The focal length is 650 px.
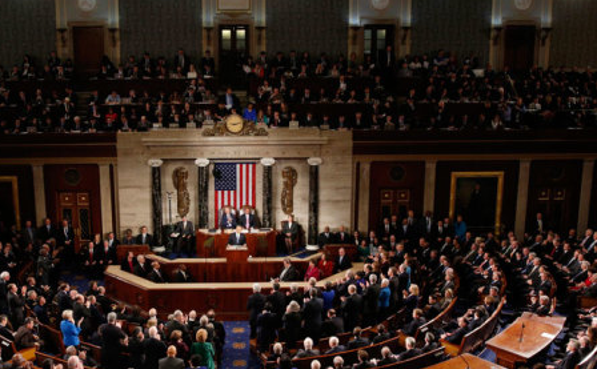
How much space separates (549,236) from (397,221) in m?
4.07

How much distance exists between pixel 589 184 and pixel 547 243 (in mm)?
4233

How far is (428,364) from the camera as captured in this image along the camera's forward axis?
33.6 feet

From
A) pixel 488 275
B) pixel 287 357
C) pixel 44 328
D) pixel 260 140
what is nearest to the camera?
pixel 287 357

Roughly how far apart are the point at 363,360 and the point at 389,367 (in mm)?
394

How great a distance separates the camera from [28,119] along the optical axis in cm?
1811

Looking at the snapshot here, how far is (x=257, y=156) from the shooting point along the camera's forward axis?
18.4 metres

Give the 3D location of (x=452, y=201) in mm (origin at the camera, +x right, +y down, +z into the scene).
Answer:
(4469, 515, 19620)

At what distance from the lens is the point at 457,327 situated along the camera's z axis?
1170cm

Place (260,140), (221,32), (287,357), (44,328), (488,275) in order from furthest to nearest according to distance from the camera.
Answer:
(221,32)
(260,140)
(488,275)
(44,328)
(287,357)

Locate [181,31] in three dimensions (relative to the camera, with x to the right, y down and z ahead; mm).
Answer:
(-3959, -5200, 21951)

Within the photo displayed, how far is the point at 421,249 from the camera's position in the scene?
16830mm

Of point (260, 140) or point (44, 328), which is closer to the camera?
point (44, 328)

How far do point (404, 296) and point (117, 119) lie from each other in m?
9.69

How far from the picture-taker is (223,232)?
17049mm

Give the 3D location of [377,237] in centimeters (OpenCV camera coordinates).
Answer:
(222, 152, 1876)

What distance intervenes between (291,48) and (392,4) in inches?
145

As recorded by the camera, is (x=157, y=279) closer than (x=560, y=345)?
No

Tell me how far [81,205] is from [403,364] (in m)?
12.0

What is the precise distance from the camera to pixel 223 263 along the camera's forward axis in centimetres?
1599

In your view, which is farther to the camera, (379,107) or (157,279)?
(379,107)

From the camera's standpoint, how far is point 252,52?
22269 mm

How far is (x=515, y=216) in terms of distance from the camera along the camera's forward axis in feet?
65.4
